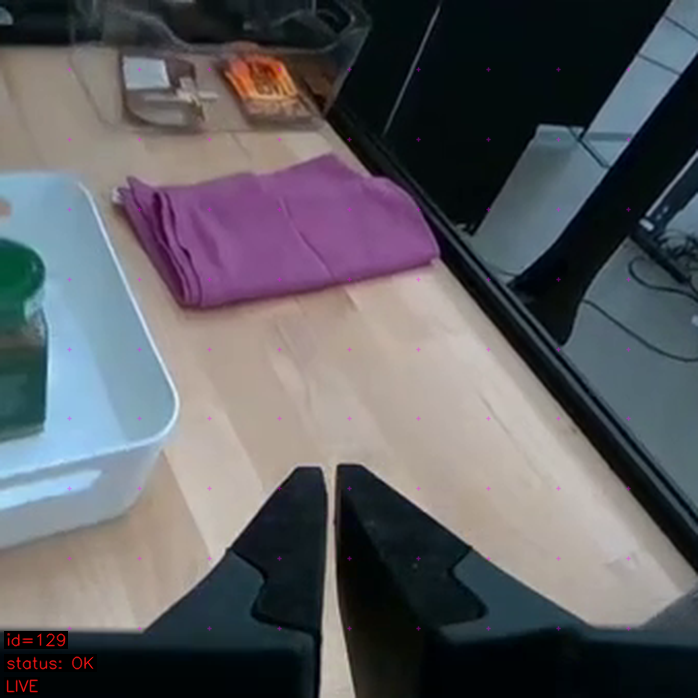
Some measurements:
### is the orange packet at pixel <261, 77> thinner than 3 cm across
no

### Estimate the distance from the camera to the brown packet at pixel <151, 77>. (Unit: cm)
56.2

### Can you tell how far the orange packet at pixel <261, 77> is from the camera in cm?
58.2

